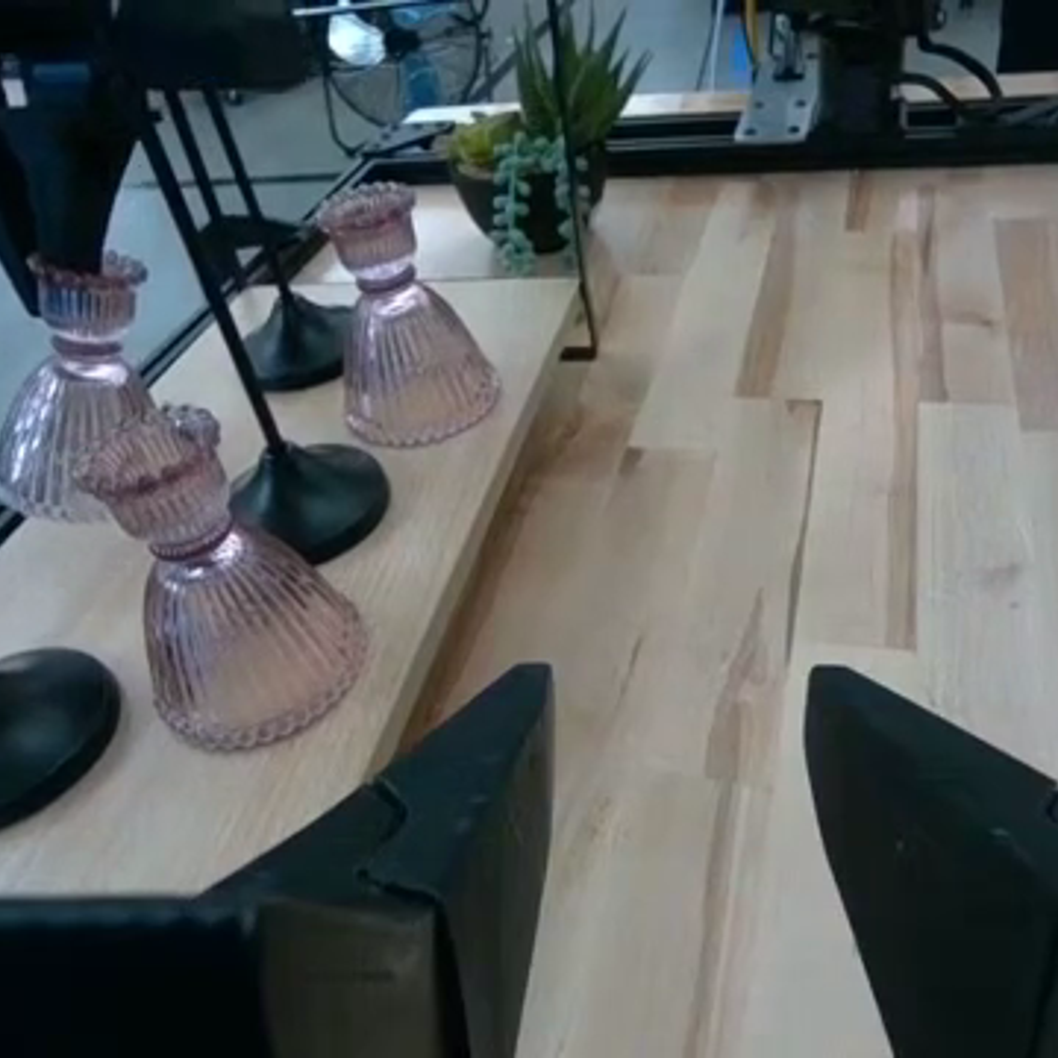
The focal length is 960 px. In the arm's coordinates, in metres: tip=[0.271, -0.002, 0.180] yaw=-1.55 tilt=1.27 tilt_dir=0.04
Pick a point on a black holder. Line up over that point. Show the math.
Black holder: at (10, 736)
Where the gripper would land: below the picture
Gap right in the picture ≈ -0.196 m
Gap up in the picture ≈ 0.112 m
Picture right, in the arm's axes = (cos(yaw), sin(yaw)) = (cos(-1.55), sin(-1.55)) = (0.021, -1.000)
Picture up, in the arm's axes = (-sin(yaw), cos(yaw)) = (1.000, 0.021)
Move = gap right * picture right + gap up * picture up = -0.196 * (0.021, -1.000) + 0.112 * (1.000, 0.021) = (0.108, 0.198) m
New position = tip + move = (0.271, -0.002) + (0.108, 0.198) = (0.379, 0.196) m
Length of the move = sqrt(0.108^2 + 0.198^2) = 0.226 m
Lined up to begin with (within 0.02 m)? 0.226 >= 0.02, so no
